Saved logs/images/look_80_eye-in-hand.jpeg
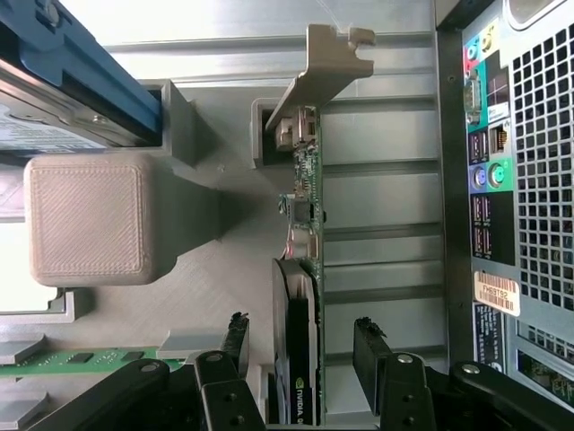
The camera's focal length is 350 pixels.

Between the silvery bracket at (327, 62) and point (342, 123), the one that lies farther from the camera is point (342, 123).
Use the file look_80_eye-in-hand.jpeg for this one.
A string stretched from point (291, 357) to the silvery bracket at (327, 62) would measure one hundred six millimetres.
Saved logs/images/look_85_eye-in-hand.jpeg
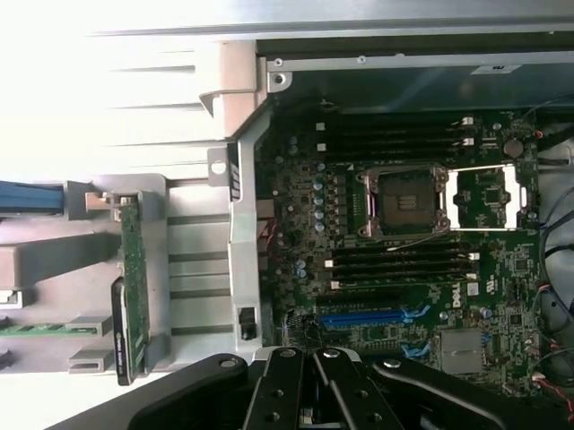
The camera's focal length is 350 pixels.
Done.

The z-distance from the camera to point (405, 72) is two hundred thirty-seven millimetres.
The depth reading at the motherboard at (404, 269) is three hundred sixty-one millimetres.
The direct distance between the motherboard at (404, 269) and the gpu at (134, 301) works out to two hundred sixty-one millimetres.
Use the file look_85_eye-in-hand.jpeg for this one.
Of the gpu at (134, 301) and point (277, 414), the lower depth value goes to point (277, 414).
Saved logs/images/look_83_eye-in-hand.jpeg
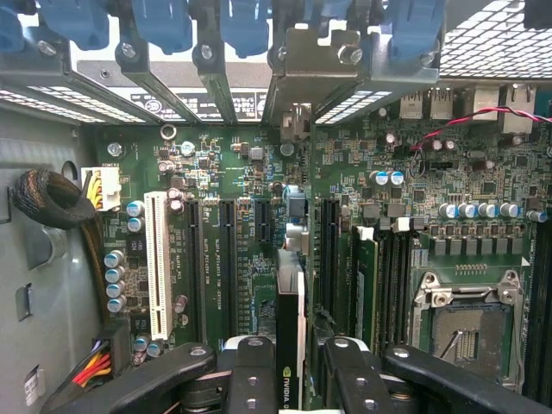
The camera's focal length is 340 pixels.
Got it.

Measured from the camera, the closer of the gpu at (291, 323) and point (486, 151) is the gpu at (291, 323).
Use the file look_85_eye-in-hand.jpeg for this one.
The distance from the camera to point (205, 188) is three hundred seventy-four millimetres.
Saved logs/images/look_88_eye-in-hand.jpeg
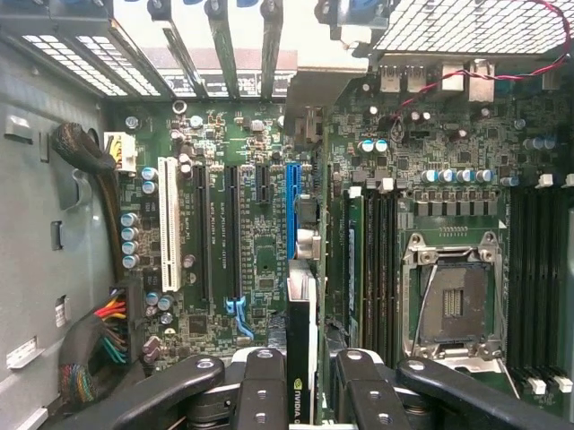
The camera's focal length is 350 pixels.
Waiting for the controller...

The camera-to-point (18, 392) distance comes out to one hundred forty-four millimetres.
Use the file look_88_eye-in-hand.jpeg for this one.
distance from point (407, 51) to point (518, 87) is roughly one hundred millimetres
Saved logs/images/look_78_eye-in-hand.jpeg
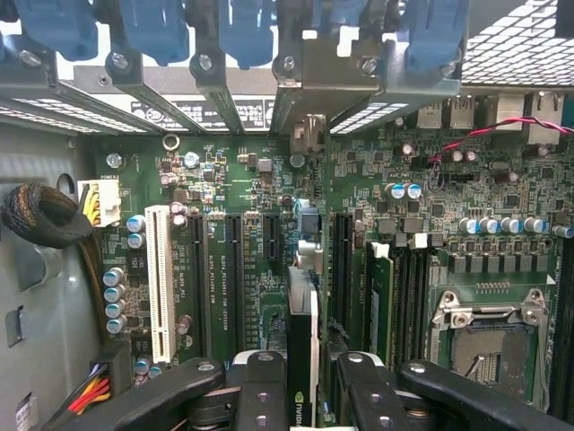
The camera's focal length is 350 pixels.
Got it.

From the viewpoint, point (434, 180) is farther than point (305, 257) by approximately fifty-six millimetres.
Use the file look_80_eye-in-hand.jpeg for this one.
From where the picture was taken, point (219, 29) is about two hundred fifteen millimetres away.
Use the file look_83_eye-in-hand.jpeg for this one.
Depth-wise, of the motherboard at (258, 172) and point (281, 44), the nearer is point (281, 44).
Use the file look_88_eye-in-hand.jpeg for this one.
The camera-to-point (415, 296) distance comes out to two hundred fifty-two millimetres.
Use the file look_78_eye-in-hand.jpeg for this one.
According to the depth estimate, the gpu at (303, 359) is one hundred thirty-four millimetres from the camera.
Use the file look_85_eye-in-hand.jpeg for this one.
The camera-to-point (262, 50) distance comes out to two hundred four millimetres.
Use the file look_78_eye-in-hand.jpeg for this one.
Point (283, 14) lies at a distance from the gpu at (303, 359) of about one hundred fourteen millimetres.
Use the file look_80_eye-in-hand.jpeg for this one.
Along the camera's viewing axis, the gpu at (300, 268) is one hundred forty-five millimetres out.
